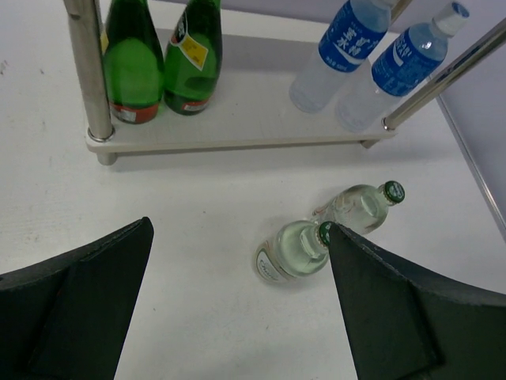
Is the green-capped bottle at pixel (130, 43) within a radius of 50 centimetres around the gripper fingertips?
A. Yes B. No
A
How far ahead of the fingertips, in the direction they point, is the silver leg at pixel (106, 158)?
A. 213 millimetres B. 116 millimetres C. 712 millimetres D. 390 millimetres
A
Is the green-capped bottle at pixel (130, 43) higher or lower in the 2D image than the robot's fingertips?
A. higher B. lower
A
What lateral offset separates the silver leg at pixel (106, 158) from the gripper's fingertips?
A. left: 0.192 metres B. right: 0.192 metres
A
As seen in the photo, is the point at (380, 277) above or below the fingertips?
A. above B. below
B
